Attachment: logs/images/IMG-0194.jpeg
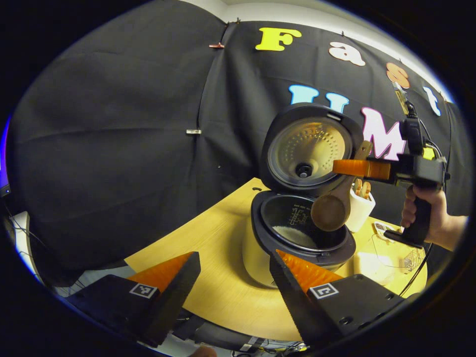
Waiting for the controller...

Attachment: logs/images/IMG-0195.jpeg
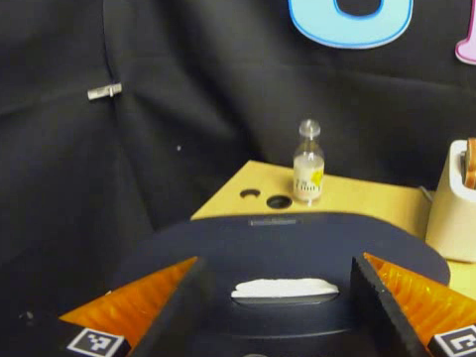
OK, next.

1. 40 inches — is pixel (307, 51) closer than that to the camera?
yes
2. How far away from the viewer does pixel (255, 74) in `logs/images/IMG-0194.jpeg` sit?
30 inches
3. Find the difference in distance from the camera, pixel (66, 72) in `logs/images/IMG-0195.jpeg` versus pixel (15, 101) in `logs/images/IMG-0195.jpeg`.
4 inches
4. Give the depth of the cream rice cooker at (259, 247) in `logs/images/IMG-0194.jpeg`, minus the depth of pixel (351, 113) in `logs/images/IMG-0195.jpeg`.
-17 inches
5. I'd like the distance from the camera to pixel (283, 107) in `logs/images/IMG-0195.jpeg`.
29 inches
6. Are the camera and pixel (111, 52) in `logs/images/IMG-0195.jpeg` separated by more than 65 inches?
no
